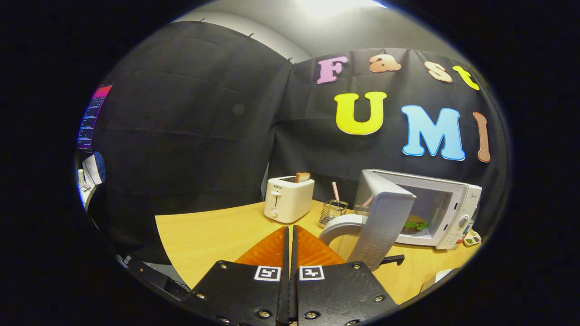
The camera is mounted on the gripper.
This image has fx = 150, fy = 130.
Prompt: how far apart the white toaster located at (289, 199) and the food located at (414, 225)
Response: That's roughly 40.3 centimeters.

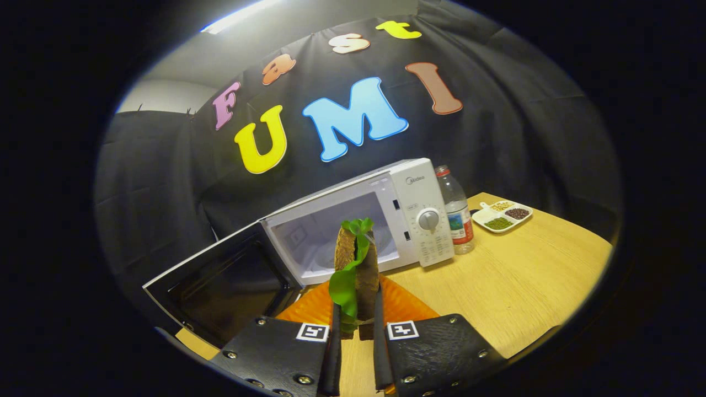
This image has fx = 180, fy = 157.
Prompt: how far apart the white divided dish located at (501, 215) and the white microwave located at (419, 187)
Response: That's roughly 29.9 centimeters.

